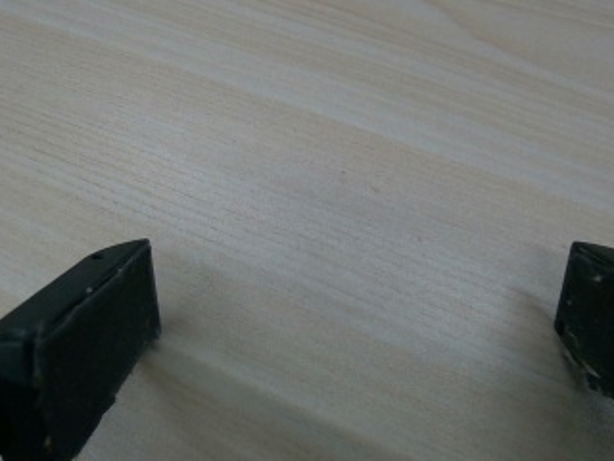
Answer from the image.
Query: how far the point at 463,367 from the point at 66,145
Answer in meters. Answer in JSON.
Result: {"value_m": 0.124}
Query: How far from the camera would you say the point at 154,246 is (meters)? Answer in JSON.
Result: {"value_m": 0.109}
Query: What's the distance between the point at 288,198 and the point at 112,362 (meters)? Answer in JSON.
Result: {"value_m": 0.060}
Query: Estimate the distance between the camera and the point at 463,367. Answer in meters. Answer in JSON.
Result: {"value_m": 0.094}
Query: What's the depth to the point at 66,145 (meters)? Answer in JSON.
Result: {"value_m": 0.124}
